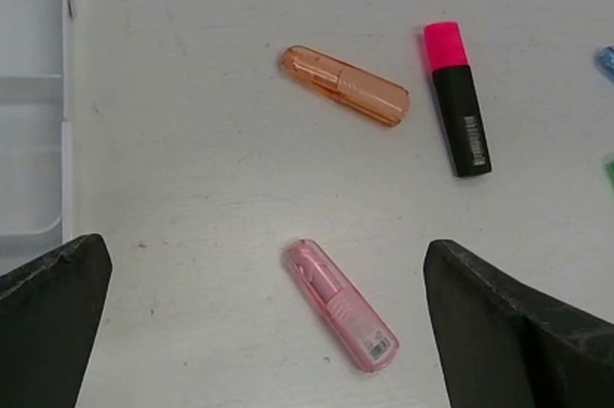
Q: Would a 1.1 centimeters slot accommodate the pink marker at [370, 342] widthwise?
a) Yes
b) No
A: b) No
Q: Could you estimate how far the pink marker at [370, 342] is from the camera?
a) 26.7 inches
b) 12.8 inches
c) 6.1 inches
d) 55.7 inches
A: b) 12.8 inches
